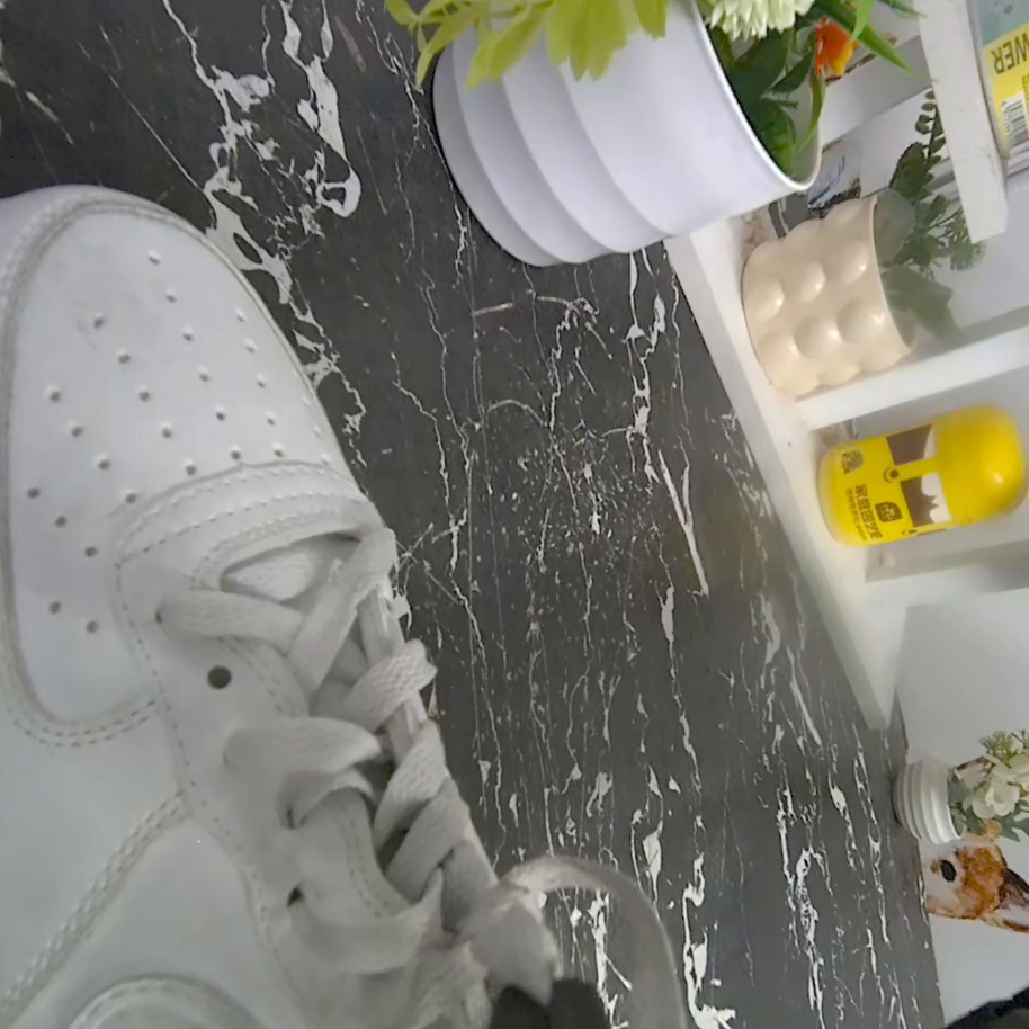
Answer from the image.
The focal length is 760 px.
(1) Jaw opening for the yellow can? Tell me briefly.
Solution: 6.6 cm, roughly.
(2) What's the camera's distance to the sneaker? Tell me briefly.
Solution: It's 12.3 cm away.
